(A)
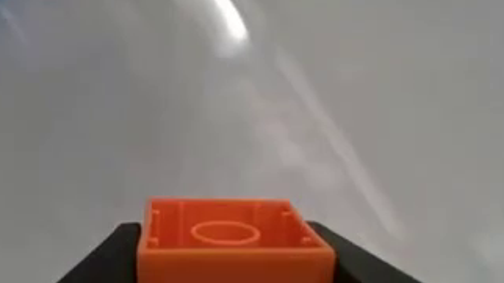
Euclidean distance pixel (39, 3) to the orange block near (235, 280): 396mm
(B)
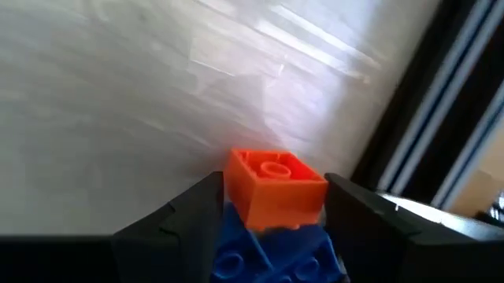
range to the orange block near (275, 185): 87mm
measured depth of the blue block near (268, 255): 107mm
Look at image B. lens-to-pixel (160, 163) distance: 111mm
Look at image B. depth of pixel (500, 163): 200mm
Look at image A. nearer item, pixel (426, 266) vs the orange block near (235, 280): the orange block near (235, 280)
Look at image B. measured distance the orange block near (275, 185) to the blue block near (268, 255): 38mm
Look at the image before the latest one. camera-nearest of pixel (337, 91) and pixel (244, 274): pixel (244, 274)
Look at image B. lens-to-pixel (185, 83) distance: 104mm
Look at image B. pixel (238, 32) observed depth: 104mm
